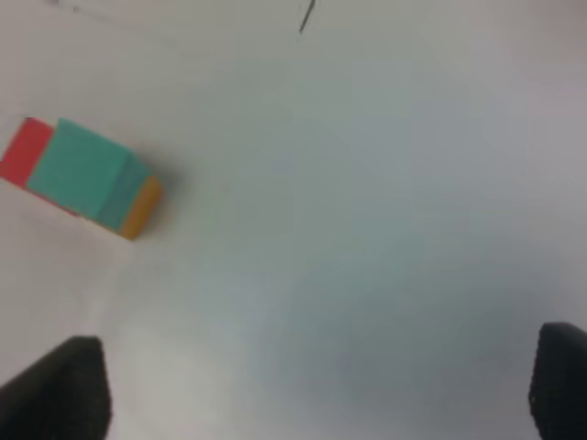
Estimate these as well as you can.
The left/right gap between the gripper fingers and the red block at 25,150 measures 15 cm to the left.
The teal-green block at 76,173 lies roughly 22 cm from the fingertips.
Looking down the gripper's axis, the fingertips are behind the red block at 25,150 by 23 cm.
